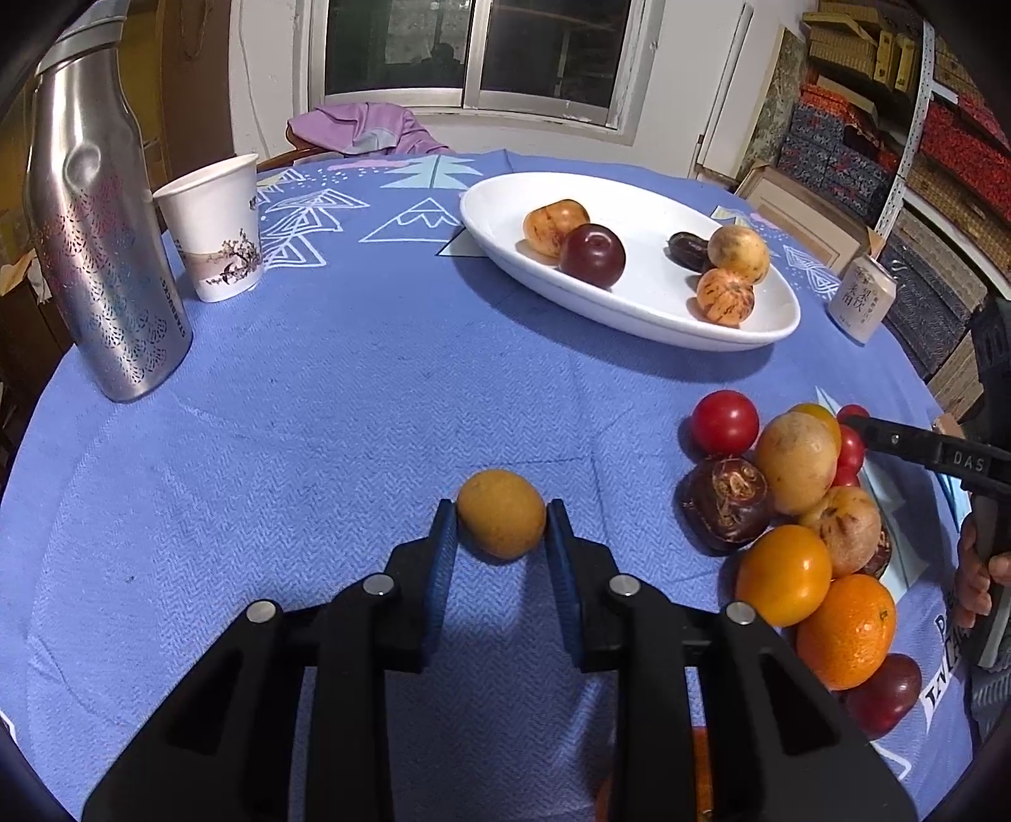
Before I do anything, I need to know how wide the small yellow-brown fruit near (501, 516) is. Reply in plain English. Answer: The small yellow-brown fruit near (501, 516) is approximately 1.0in in width.
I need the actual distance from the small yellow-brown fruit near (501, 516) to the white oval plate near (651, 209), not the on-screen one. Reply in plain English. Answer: Measured point to point, the small yellow-brown fruit near (501, 516) and the white oval plate near (651, 209) are 13.4in apart.
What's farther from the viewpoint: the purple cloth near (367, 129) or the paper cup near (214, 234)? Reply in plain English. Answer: Between the purple cloth near (367, 129) and the paper cup near (214, 234), the one lying at greater depth is the purple cloth.
